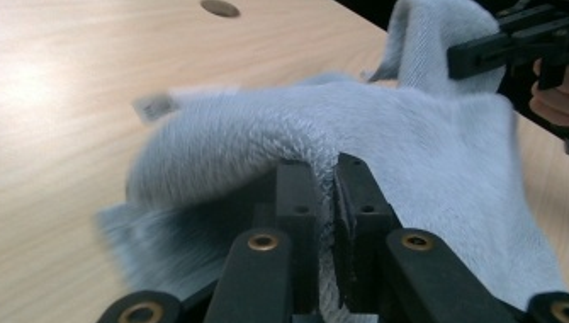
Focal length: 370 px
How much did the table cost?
I can't tell the table's price from a photo.
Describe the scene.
A light blue, towel-like cloth lies bunched up on a pale wooden table. Black gripper jaws in the foreground pinch part of it, while another black gripper holds it up at the upper right. Some fingers are visible at the right edge.
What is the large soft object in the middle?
A light blue towel or cloth
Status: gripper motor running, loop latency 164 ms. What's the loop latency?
The loop latency is 164 ms.
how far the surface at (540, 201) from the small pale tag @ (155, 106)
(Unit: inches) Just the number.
14.7
